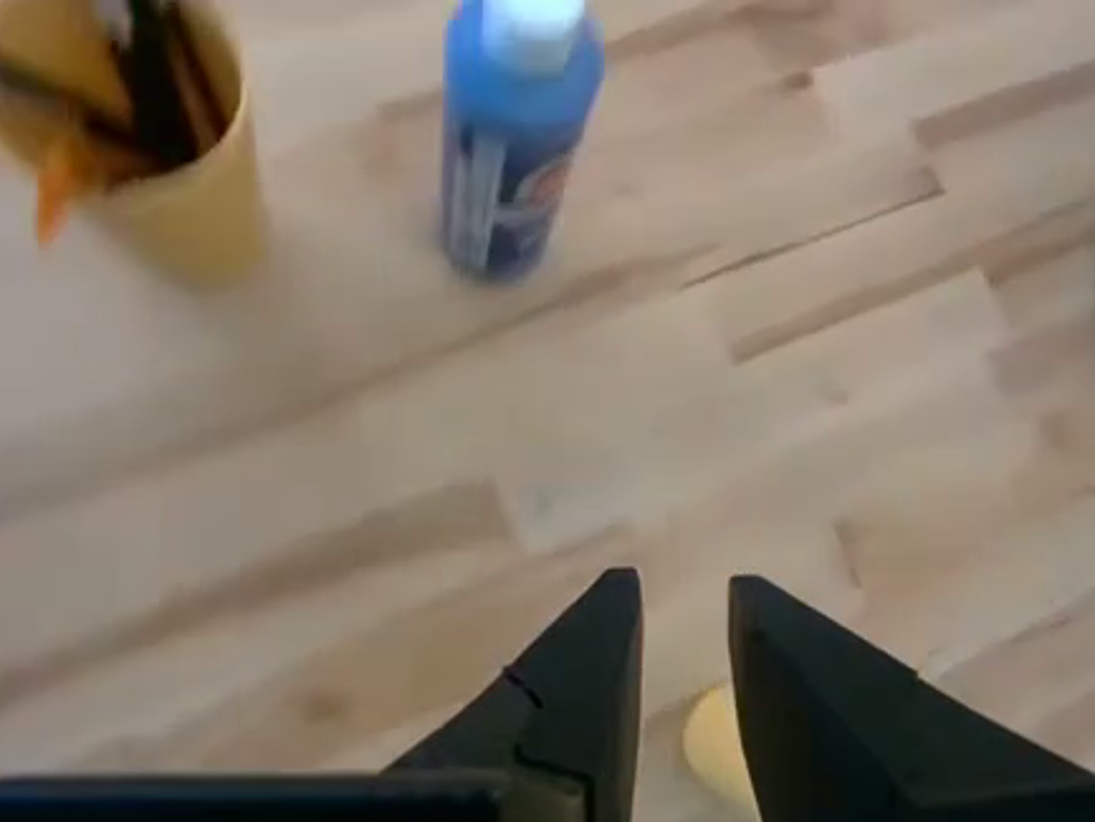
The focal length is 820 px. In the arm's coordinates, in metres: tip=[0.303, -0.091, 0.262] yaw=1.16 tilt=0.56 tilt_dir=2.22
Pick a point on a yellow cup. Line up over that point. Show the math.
Yellow cup: pixel (185, 213)
Where the gripper would land: (459, 584)
Gap right in the picture ≈ -0.103 m
Gap up in the picture ≈ 0.123 m
Picture right, in the arm's axes = (cos(yaw), sin(yaw)) = (cos(1.16), sin(1.16)) = (0.399, 0.917)
Picture up, in the arm's axes = (-sin(yaw), cos(yaw)) = (-0.917, 0.399)
Move = gap right * picture right + gap up * picture up = -0.103 * (0.399, 0.917) + 0.123 * (-0.917, 0.399) = (-0.154, -0.045) m
New position = tip + move = (0.303, -0.091) + (-0.154, -0.045) = (0.149, -0.136) m
Length of the move = sqrt((-0.154)^2 + (-0.045)^2) = 0.160 m
Lined up before moving (within 0.02 m)? 0.160 >= 0.02, so no
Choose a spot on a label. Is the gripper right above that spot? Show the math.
Label: pixel (507, 175)
Where the gripper would land: (459, 584)
Gap right in the picture ≈ 0.000 m
Gap up in the picture ≈ 0.136 m
Picture right, in the arm's axes = (cos(yaw), sin(yaw)) = (cos(1.16), sin(1.16)) = (0.399, 0.917)
Picture up, in the arm's axes = (-sin(yaw), cos(yaw)) = (-0.917, 0.399)
Move = gap right * picture right + gap up * picture up = 0.000 * (0.399, 0.917) + 0.136 * (-0.917, 0.399) = (-0.125, 0.054) m
New position = tip + move = (0.303, -0.091) + (-0.125, 0.054) = (0.178, -0.037) m
Length of the move = sqrt((-0.125)^2 + 0.054^2) = 0.136 m
Lined up (within 0.02 m)? 0.136 >= 0.02, so no
